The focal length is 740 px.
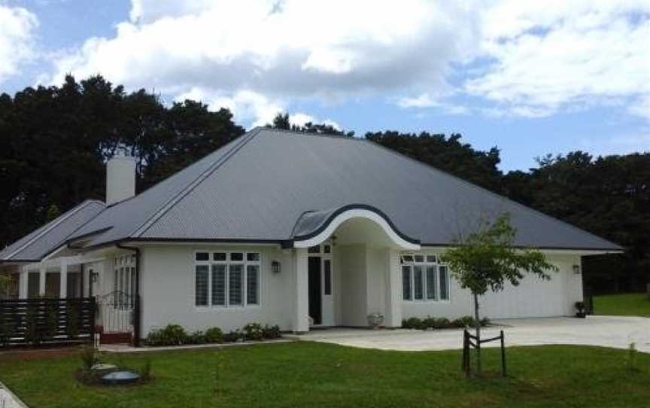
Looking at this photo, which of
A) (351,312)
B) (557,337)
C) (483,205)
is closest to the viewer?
(557,337)

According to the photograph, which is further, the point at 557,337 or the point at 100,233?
the point at 100,233

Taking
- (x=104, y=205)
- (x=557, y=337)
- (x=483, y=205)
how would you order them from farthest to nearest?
(x=104, y=205), (x=483, y=205), (x=557, y=337)

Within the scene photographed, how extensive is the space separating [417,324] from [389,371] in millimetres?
10158

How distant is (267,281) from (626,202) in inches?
1704

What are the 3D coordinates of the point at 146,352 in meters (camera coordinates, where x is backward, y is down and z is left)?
(-17.14, 3.44, 4.14)

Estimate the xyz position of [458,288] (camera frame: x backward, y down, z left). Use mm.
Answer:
(-24781, 2835, -4474)

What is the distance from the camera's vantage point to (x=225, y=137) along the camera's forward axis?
6038 cm

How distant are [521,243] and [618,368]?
1261cm

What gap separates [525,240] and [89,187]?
39597 mm

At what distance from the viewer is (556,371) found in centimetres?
1277

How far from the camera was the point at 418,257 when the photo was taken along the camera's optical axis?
78.8 feet

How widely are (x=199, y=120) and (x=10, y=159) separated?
14.7 metres

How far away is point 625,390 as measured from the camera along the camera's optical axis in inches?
453

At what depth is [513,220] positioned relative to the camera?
27.7m

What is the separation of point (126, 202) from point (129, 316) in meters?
9.49

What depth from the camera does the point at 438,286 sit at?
24406mm

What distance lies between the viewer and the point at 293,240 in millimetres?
20516

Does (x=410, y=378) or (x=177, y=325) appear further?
(x=177, y=325)

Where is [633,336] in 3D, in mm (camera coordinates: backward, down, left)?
(-19609, 3520, -8167)

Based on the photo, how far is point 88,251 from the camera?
23656mm

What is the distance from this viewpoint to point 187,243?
19578 millimetres

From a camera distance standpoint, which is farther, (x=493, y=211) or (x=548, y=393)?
(x=493, y=211)
